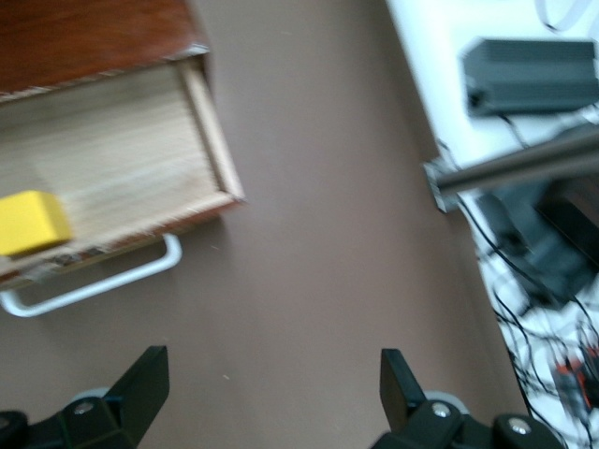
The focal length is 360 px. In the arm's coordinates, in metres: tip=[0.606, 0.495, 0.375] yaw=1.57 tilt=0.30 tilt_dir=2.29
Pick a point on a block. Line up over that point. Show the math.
Block: at (33, 223)
Spot straight below the gripper: (234, 286)
Error right in the picture ≈ -0.190 m
Error up in the picture ≈ 0.078 m
Picture right, in the arm's axes = (cos(yaw), sin(yaw)) = (cos(1.57), sin(1.57)) = (0.001, 1.000)
Picture up, in the arm's axes = (-sin(yaw), cos(yaw)) = (-1.000, 0.001)
Move = error right × picture right + error up × picture up = -0.190 × (0.001, 1.000) + 0.078 × (-1.000, 0.001) = (-0.078, -0.190) m
Goal = tip + move = (0.606, 0.495) + (-0.078, -0.190) = (0.528, 0.305) m
Length of the move = √((-0.078)² + (-0.190)²) = 0.205 m
Lined up before moving (within 0.02 m)? 0.205 ≥ 0.02, so no
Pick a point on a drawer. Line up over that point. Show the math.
Drawer: at (122, 150)
Spot straight below the gripper: (234, 286)
Error right in the picture ≈ -0.127 m
Error up in the picture ≈ 0.161 m
Picture right, in the arm's axes = (cos(yaw), sin(yaw)) = (cos(1.57), sin(1.57)) = (0.001, 1.000)
Picture up, in the arm's axes = (-sin(yaw), cos(yaw)) = (-1.000, 0.001)
Move = error right × picture right + error up × picture up = -0.127 × (0.001, 1.000) + 0.161 × (-1.000, 0.001) = (-0.161, -0.127) m
Goal = tip + move = (0.606, 0.495) + (-0.161, -0.127) = (0.445, 0.368) m
Length of the move = √((-0.161)² + (-0.127)²) = 0.205 m
Lined up before moving (within 0.02 m)? 0.205 ≥ 0.02, so no
